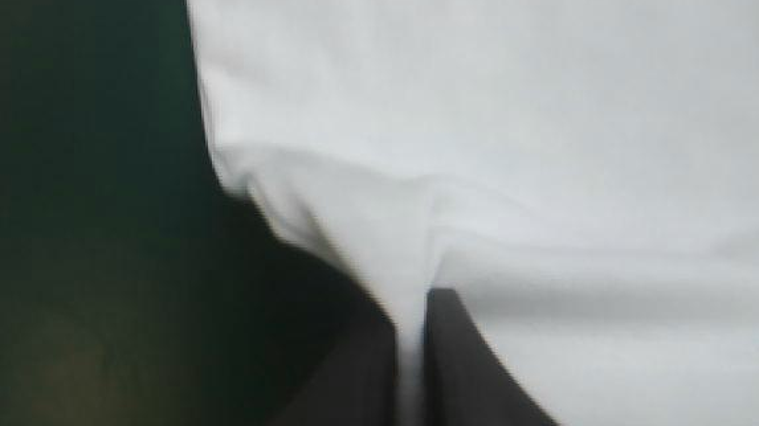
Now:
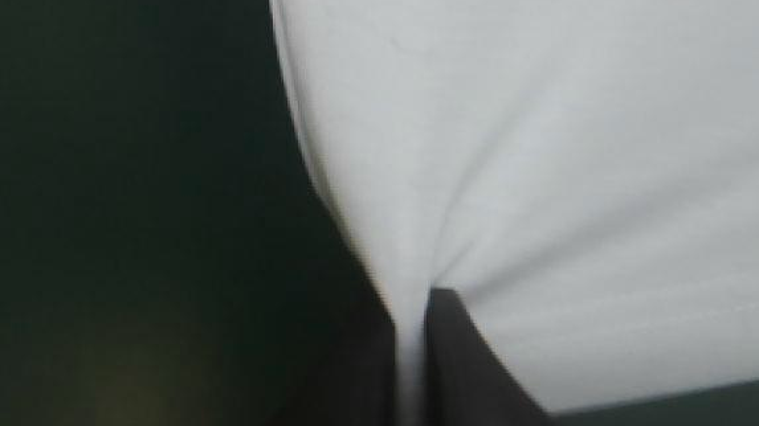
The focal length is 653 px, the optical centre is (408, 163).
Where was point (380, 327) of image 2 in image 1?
on the gripper
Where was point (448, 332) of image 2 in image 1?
on the gripper
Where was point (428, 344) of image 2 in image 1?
on the gripper
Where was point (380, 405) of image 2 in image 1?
on the gripper
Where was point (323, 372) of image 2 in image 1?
on the gripper
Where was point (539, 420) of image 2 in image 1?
on the gripper
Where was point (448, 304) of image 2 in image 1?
on the gripper
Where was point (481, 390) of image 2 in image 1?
on the gripper
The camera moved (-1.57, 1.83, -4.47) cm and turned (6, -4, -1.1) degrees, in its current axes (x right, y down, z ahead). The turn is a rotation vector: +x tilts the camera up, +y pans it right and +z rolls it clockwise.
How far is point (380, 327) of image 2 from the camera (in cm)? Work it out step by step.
In image 1: it moves with the camera, so can't triangulate
Depth: about 9.9 cm
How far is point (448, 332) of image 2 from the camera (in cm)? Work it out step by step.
In image 1: it moves with the camera, so can't triangulate
Depth: about 9.7 cm
